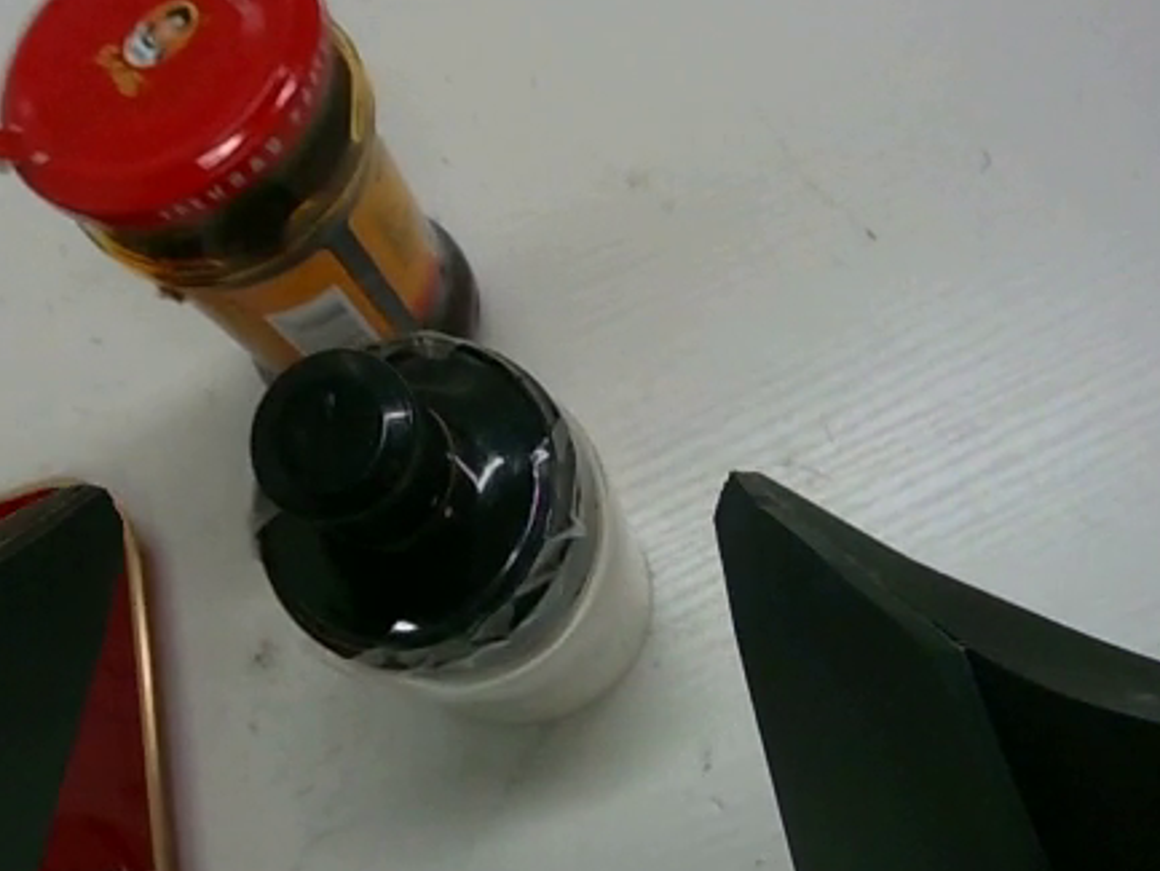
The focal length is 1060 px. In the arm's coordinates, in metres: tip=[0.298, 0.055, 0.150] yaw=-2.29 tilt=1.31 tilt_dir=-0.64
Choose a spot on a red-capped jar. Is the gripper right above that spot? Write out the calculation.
Red-capped jar: pixel (186, 111)
Spot straight below the gripper: (414, 505)
Offset right in the image: about -0.040 m
Offset up in the image: about 0.074 m
Image right, in the arm's axes = (cos(yaw), sin(yaw)) = (cos(-2.29), sin(-2.29)) = (-0.659, -0.752)
Image up, in the arm's axes = (-sin(yaw), cos(yaw)) = (0.752, -0.659)
Move = offset right * image right + offset up * image up = -0.040 * (-0.659, -0.752) + 0.074 * (0.752, -0.659) = (0.082, -0.019) m
Goal = tip + move = (0.298, 0.055) + (0.082, -0.019) = (0.380, 0.036) m
Distance to move = sqrt(0.082^2 + (-0.019)^2) = 0.084 m
Lined up (within 0.02 m)? 0.084 >= 0.02, so no
